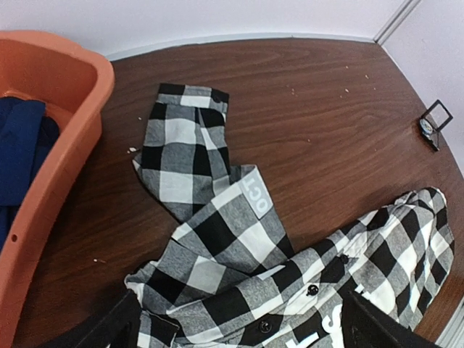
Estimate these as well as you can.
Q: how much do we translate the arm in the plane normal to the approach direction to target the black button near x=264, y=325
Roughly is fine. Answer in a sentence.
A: Slide 2 cm to the right and 13 cm down.
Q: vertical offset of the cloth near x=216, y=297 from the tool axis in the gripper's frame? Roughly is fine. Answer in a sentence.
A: The up/down move of the end effector in its own frame that lines it up with the cloth near x=216, y=297 is 10 cm down.
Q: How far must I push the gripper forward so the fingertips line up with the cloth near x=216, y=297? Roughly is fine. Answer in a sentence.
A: I'd say 8 cm.
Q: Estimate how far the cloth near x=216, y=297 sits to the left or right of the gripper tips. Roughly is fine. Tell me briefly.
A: Roughly 2 cm to the left.
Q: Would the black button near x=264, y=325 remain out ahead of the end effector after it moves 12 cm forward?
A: no
